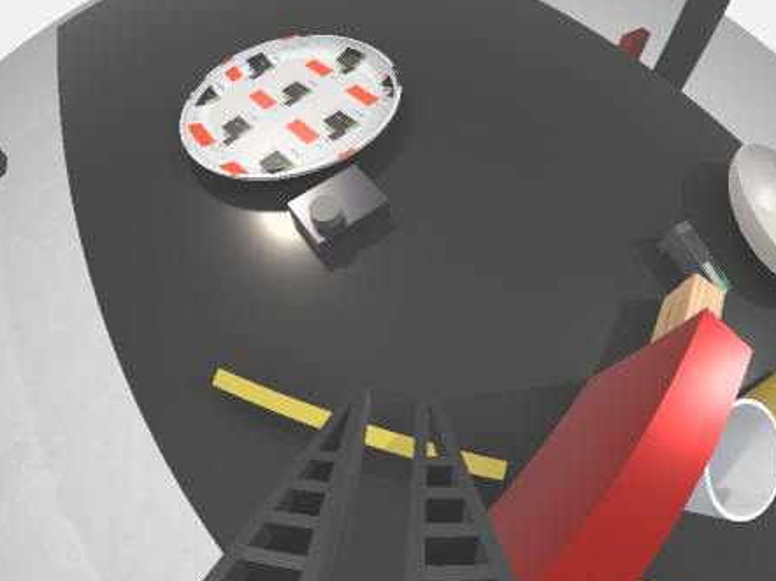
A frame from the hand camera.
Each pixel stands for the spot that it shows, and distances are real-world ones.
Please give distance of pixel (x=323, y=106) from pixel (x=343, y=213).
14.5 centimetres
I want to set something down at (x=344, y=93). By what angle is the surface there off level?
0 degrees
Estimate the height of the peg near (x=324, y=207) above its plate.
1.1 centimetres
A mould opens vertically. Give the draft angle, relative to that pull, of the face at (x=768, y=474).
8 degrees
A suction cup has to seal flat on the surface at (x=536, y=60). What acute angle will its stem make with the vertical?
0 degrees
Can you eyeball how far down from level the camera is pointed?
65 degrees
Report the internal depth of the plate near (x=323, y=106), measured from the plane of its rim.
1.8 centimetres
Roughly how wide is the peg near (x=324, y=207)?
2.4 centimetres
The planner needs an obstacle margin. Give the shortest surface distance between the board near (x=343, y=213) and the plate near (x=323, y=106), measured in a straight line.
0.9 centimetres
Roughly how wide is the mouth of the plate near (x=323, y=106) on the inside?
21.7 centimetres
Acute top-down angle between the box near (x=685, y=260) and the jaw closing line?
64 degrees
